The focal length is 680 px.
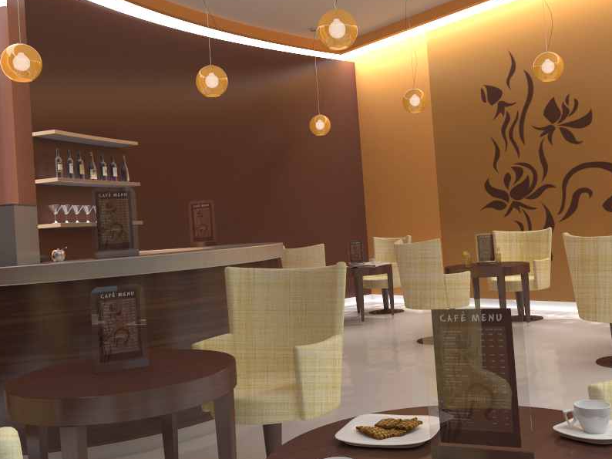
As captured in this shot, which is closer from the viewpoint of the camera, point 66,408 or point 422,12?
point 66,408

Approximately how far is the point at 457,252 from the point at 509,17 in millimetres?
3172

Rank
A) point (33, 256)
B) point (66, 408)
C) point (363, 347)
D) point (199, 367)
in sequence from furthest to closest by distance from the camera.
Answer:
point (363, 347), point (33, 256), point (199, 367), point (66, 408)

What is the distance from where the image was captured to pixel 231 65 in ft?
30.2

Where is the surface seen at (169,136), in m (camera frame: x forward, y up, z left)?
(8.33, 1.12, 1.65)

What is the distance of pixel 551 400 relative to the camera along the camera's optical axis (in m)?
4.29

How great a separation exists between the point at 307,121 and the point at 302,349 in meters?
7.47

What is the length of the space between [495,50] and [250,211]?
12.7ft

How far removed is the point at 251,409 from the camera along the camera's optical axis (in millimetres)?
3014

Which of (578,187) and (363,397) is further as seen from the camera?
(578,187)

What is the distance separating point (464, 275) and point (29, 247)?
399cm

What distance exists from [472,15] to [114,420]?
8.04 m

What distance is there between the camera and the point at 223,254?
4.21 m

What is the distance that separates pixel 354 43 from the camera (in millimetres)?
10155

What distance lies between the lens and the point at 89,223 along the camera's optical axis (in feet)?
22.2

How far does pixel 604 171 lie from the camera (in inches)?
302

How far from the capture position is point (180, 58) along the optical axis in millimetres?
8551

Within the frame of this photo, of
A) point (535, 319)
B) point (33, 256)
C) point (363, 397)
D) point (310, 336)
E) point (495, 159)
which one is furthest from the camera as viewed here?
point (495, 159)

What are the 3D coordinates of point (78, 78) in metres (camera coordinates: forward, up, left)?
(7.12, 1.57, 2.36)

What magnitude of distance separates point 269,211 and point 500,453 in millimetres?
8273

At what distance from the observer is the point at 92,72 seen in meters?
7.33

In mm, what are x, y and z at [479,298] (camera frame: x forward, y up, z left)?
(7570, -762, -1925)

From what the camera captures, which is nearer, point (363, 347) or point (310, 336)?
point (310, 336)
